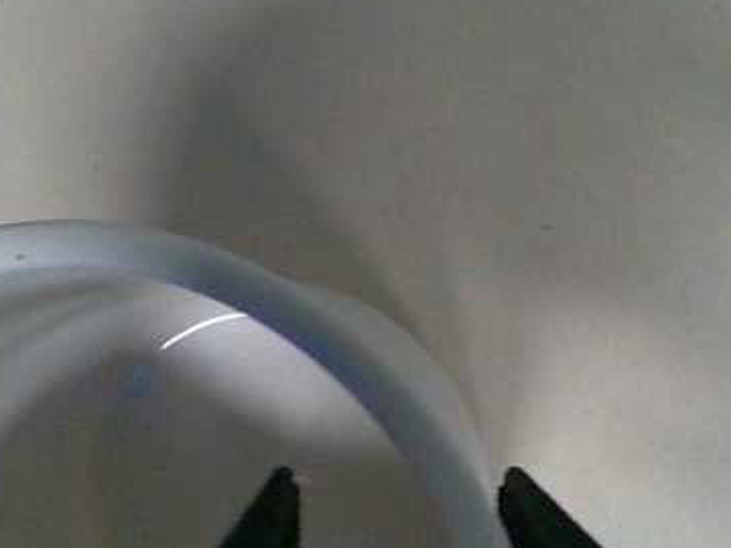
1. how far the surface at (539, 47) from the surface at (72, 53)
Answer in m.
0.097 m
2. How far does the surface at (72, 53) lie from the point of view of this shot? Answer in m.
0.173 m
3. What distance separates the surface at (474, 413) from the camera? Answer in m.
0.155 m
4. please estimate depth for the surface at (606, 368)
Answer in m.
0.152 m
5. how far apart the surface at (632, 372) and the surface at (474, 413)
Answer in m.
0.030 m
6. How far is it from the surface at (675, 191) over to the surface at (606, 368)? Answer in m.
0.035 m
